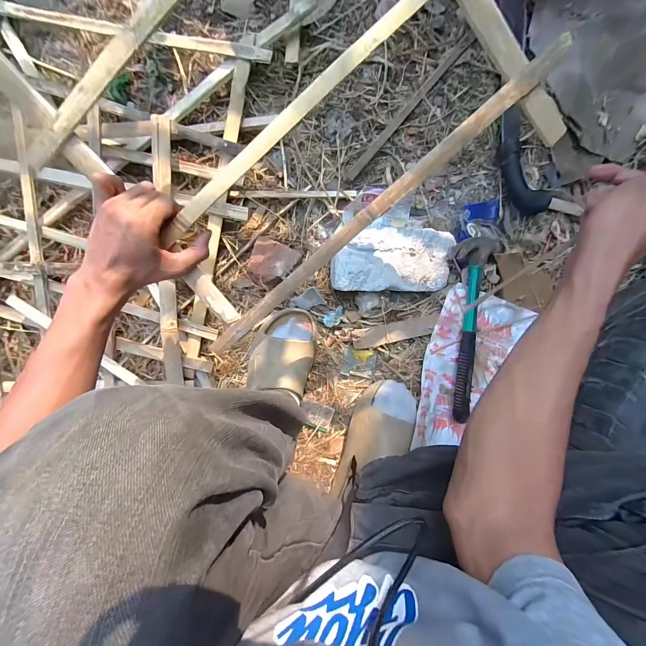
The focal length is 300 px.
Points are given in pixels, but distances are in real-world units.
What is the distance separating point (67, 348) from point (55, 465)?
0.822 feet

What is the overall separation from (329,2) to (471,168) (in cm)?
37.2

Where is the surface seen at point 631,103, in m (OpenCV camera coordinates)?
(0.558, -0.397, 0.550)

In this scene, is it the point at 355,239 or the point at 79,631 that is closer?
the point at 79,631

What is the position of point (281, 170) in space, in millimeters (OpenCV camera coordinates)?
(-73, -268, 533)

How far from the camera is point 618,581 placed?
0.698 feet

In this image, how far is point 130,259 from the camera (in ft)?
1.047

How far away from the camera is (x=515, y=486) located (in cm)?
25.8

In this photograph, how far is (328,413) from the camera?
56.8cm

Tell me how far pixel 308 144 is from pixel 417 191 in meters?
0.213

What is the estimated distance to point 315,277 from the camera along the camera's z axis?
0.551 metres

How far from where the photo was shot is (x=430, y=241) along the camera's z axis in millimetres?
503

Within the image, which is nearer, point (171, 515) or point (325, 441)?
point (171, 515)

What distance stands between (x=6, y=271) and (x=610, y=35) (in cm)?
110.3

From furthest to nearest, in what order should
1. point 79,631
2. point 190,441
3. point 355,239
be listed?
point 355,239 > point 190,441 > point 79,631

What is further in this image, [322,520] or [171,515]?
[322,520]

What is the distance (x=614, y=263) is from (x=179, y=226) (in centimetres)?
43.0

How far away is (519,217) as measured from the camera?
0.559 m

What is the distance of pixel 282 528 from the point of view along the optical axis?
0.893 feet

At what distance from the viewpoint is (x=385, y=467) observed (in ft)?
1.536

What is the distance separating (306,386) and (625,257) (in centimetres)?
46.4

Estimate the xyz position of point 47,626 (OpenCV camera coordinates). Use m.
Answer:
(-0.076, 0.084, 0.084)

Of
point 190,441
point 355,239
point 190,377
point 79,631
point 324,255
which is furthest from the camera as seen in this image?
point 190,377
